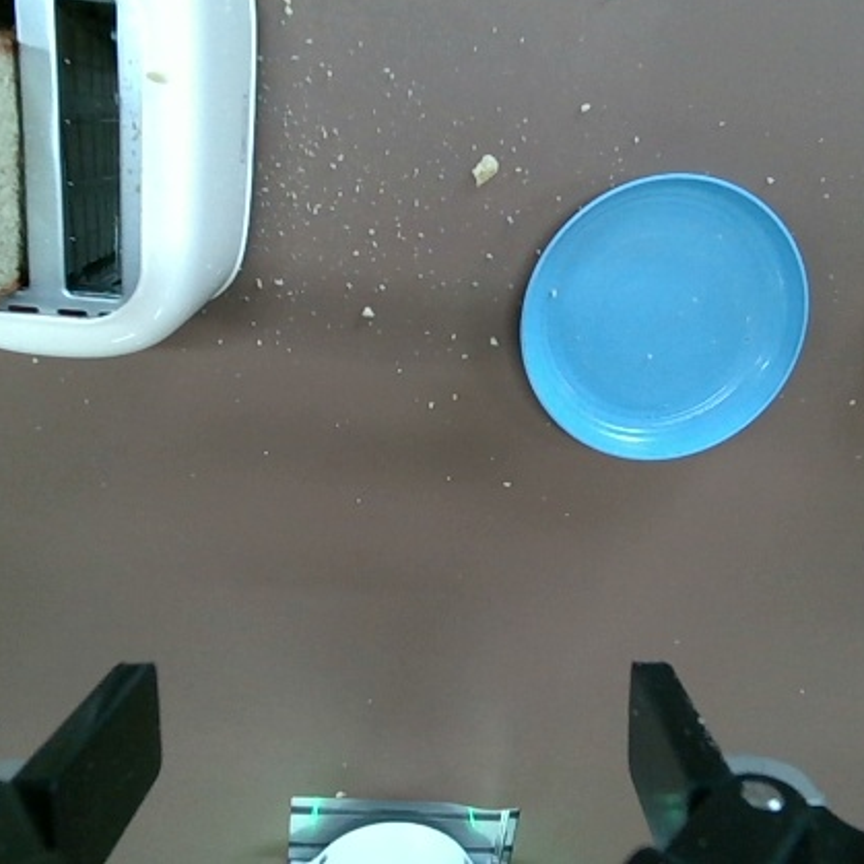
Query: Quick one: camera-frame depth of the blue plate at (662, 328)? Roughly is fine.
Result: Roughly 56cm
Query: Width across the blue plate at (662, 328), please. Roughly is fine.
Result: Roughly 20cm
